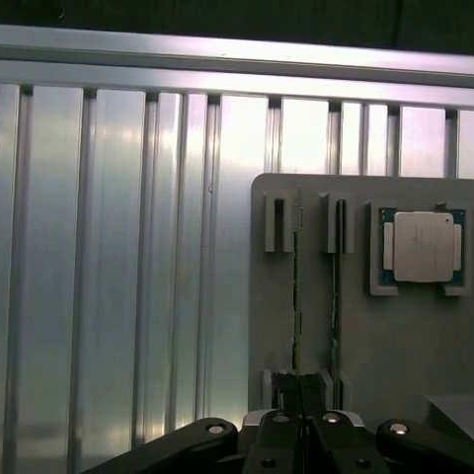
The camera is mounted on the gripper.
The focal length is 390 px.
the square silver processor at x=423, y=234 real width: 3.7 cm.
